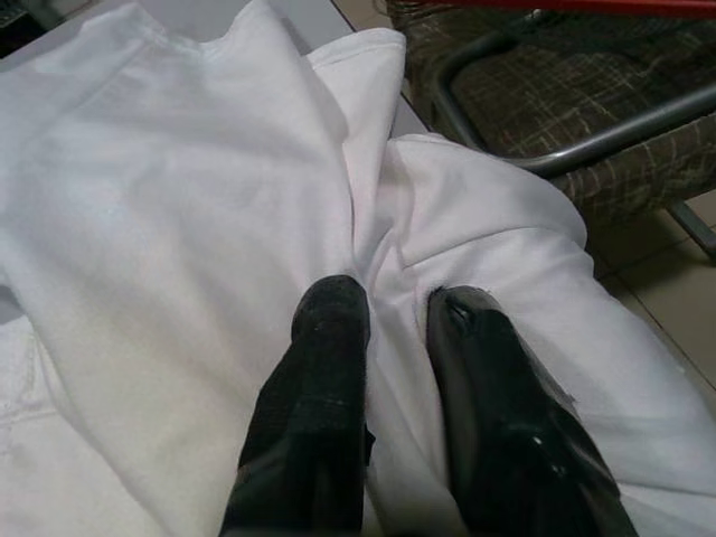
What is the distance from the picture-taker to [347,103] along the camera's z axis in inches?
5.58

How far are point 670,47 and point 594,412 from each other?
0.529 meters

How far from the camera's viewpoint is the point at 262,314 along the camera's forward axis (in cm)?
10.0

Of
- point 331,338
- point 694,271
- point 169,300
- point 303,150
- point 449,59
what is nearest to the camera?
point 331,338

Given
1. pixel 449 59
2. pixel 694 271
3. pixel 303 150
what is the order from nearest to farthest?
pixel 303 150, pixel 449 59, pixel 694 271

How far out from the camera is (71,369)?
9.3cm

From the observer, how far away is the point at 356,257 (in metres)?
0.111

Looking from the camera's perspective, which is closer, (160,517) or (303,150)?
(160,517)

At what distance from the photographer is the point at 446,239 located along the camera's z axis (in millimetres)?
121

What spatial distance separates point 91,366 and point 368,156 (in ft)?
0.276

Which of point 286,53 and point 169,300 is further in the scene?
point 286,53

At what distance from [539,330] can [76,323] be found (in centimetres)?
10.4

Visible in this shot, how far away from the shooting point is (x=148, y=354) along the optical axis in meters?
0.093

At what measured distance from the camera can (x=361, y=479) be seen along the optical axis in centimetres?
6.1

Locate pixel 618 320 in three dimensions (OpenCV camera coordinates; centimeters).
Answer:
(6.1, 1.2, 10.7)

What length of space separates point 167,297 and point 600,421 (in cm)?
9.4

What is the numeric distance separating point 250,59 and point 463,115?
1.317ft

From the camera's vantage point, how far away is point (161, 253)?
0.348ft

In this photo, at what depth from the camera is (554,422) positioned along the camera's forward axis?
0.062m

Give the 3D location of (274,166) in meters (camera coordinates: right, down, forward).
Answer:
(-0.024, -0.029, 0.128)

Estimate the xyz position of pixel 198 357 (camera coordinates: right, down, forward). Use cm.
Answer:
(-3.3, 1.8, 9.2)

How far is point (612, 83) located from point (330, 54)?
0.438 metres

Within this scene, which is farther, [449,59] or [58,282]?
[449,59]
